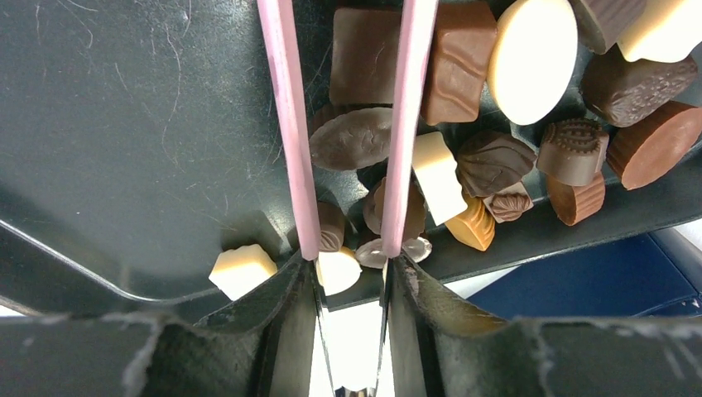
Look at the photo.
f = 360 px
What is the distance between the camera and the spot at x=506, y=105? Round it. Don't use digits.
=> Twelve centimetres.
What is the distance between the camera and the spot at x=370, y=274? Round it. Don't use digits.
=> Nineteen centimetres.
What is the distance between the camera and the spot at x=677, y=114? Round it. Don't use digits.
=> Thirteen centimetres.
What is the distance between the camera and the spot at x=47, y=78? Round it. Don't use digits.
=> Eleven centimetres.
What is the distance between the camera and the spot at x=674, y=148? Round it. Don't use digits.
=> Fourteen centimetres.
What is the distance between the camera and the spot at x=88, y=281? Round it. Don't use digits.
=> Nineteen centimetres.
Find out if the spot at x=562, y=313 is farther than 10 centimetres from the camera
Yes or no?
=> Yes.
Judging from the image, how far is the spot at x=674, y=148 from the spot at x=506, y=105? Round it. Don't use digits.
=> Eight centimetres.
